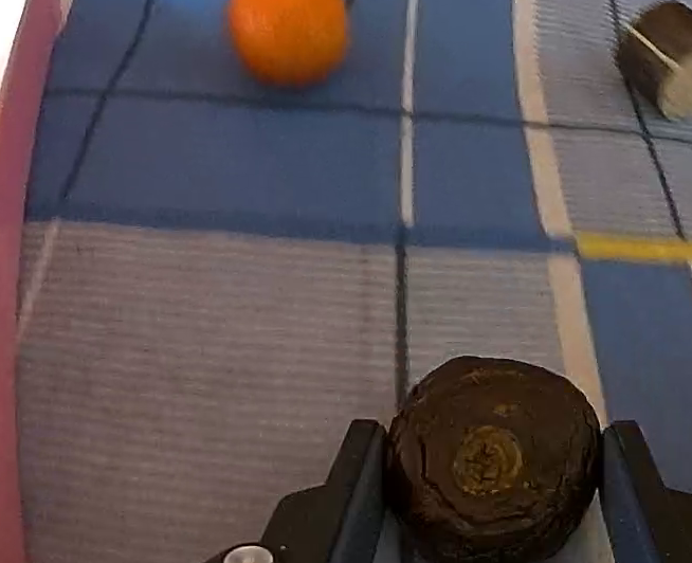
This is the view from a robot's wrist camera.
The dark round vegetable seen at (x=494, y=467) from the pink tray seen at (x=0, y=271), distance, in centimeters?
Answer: Around 11.3 centimeters.
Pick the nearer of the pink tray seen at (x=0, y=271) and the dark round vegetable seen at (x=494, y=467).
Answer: The dark round vegetable is closer.
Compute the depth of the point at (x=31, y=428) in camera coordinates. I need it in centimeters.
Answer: 12.9 centimeters or so.
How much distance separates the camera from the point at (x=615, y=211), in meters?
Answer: Looks like 0.168 meters.
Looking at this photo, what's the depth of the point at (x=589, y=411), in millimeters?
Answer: It's about 108 millimeters away.
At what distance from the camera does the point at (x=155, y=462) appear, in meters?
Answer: Roughly 0.127 meters from the viewpoint.
